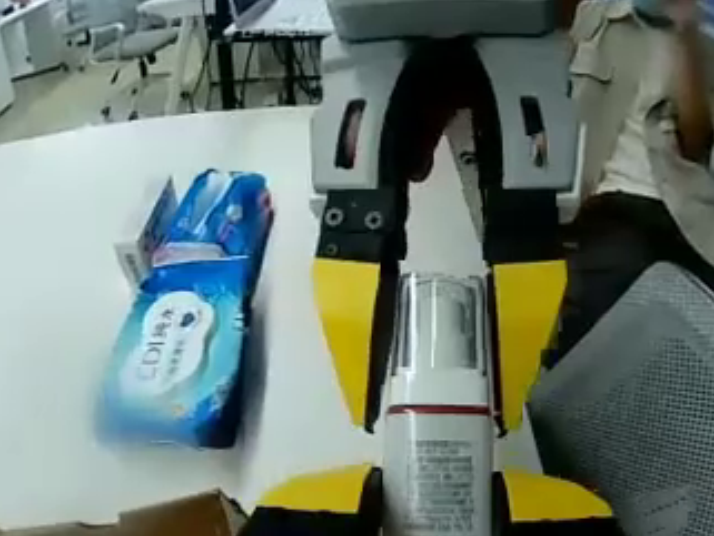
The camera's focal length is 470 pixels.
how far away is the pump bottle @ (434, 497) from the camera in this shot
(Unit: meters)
0.097 meters

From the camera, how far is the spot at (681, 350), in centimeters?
23.4 centimeters

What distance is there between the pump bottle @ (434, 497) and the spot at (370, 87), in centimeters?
11.9 centimeters

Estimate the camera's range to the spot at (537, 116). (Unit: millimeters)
130 millimeters

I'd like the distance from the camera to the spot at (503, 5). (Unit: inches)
4.7 inches

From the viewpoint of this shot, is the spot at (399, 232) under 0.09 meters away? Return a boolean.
false

